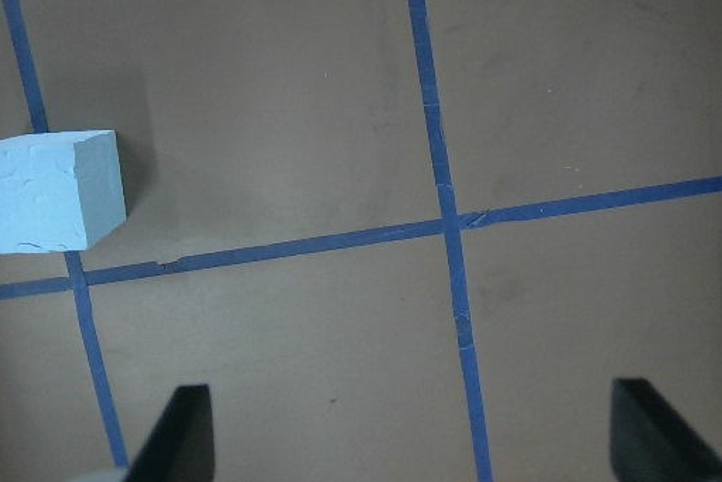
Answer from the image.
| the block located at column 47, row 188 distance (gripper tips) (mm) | 268 |
